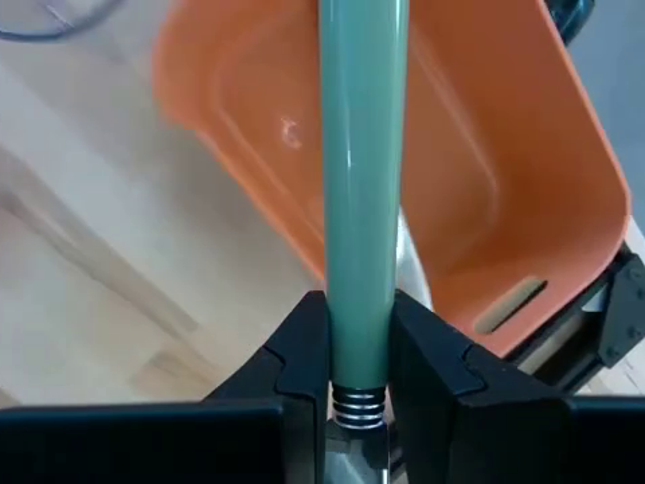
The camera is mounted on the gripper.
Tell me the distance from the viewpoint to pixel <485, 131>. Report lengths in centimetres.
25.5 centimetres
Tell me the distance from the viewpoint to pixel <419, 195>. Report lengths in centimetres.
26.5 centimetres
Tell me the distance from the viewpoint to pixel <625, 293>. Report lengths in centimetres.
29.5 centimetres
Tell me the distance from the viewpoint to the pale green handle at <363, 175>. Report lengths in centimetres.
8.1 centimetres
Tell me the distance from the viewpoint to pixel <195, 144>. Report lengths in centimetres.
23.2 centimetres
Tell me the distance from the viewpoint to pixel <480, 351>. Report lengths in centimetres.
7.4 centimetres
